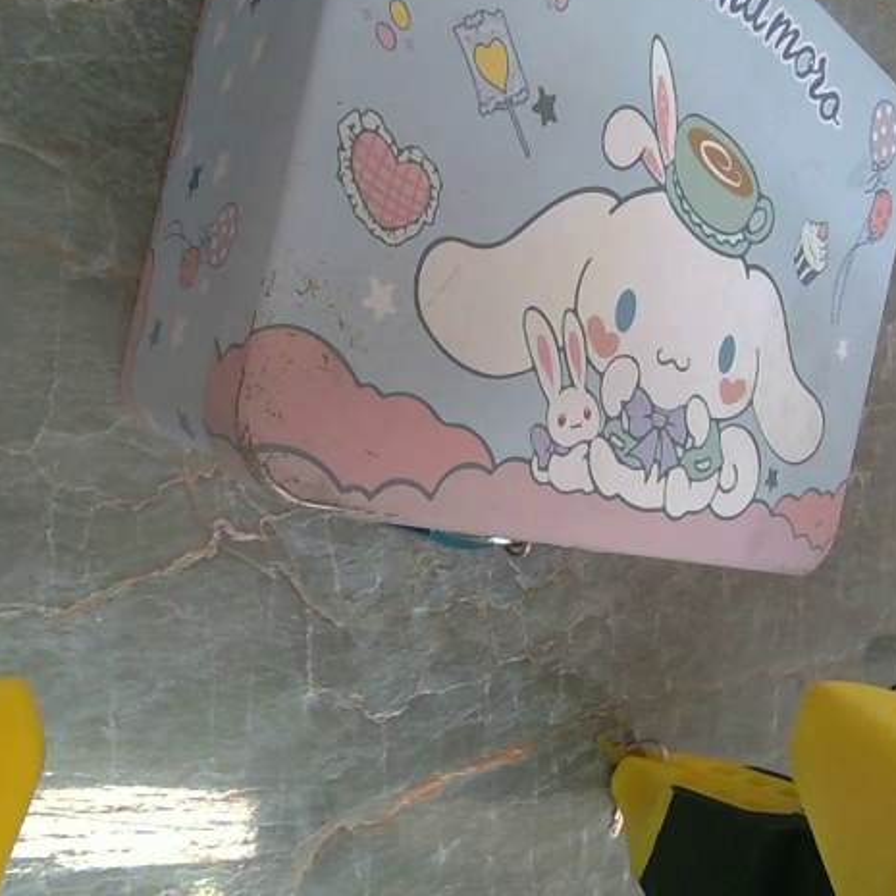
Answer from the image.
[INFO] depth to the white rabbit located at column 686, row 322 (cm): 15.5
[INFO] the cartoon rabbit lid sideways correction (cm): 2.0 to the right
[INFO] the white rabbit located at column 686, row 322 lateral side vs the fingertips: right
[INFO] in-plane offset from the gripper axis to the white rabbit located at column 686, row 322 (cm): 5.5 to the right, 2.5 up
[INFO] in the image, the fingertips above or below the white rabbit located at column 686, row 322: below
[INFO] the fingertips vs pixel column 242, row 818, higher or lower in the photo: higher
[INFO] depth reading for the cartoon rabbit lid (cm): 13.0
